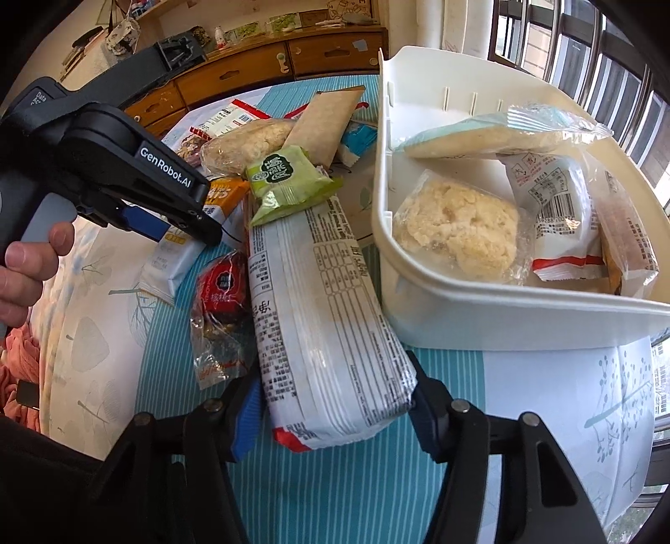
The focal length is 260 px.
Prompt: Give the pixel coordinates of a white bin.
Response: x=503, y=293

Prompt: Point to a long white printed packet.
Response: x=323, y=314

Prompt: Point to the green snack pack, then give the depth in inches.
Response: x=285, y=180, 4.8 in

